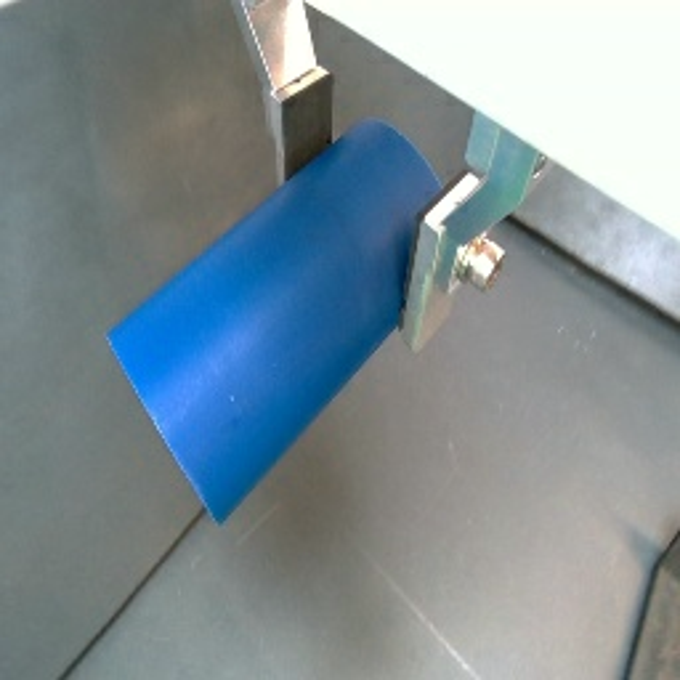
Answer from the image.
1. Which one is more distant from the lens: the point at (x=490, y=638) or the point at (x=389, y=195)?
The point at (x=490, y=638).
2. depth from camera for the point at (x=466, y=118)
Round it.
14 in.
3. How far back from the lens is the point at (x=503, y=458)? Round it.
10 in.
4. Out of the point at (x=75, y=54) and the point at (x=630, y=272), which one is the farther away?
The point at (x=630, y=272).
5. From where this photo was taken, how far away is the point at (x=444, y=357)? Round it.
12 in.
